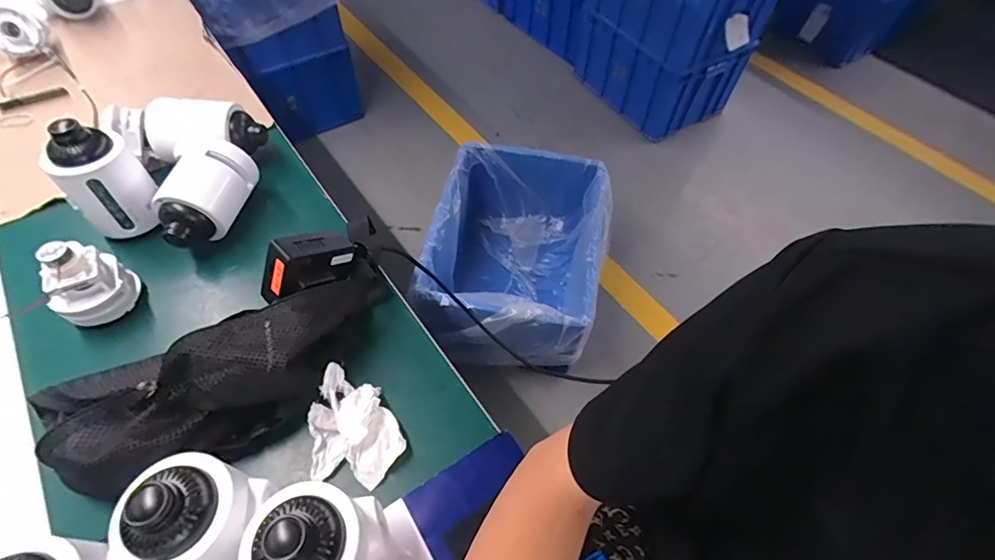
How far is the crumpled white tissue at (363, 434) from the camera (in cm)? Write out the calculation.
Endpoints: (328, 364), (328, 477)
Physical size ≈ 10.2 cm
Apparent size = 477 − 364 = 113 px
Focal length ≈ 470 px
Depth = focal length × physical size / apparent size = 470 × 10.2 / 113 = 42.4 cm
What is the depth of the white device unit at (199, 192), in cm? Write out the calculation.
Endpoints: (234, 144), (171, 243)
Physical size ≈ 13.4 cm
Apparent size = √((234 − 171)² + (243 − 144)²) = 117 px
Depth = focal length × physical size / apparent size = 470 × 13.4 / 117 = 53.8 cm
